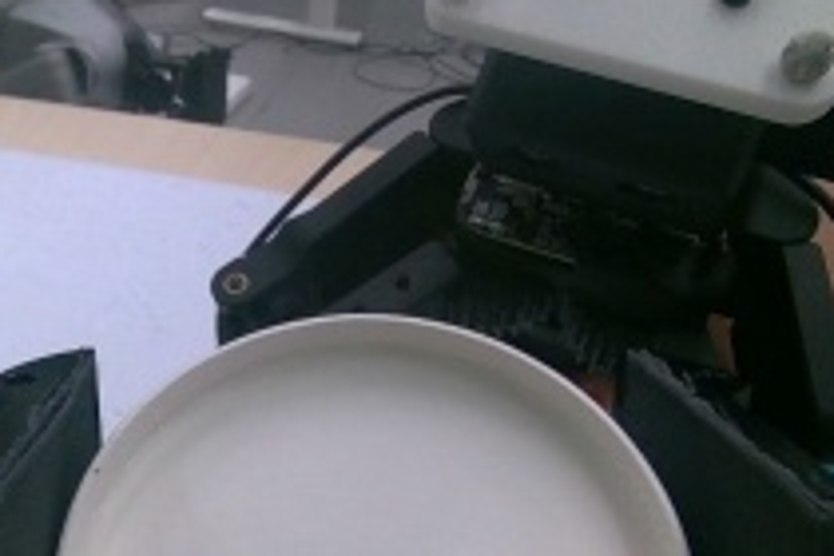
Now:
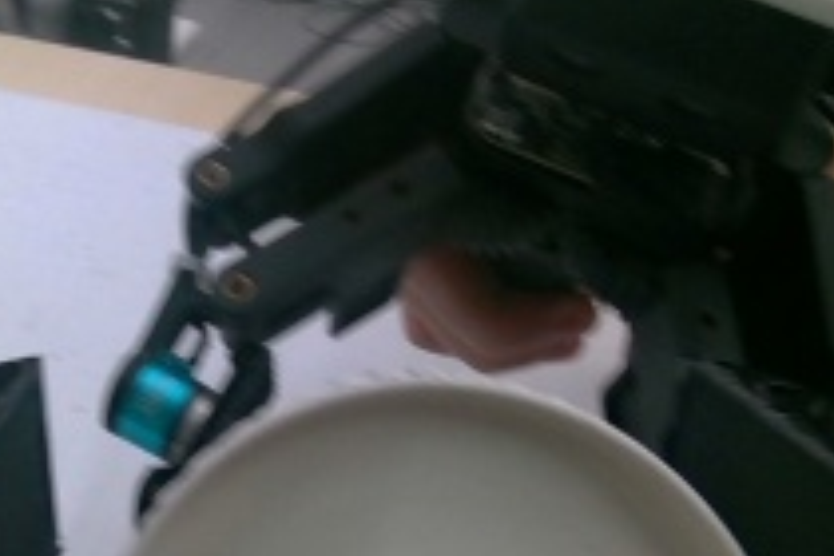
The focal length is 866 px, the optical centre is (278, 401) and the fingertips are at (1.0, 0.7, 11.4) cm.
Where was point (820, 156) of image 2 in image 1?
[806, 226]
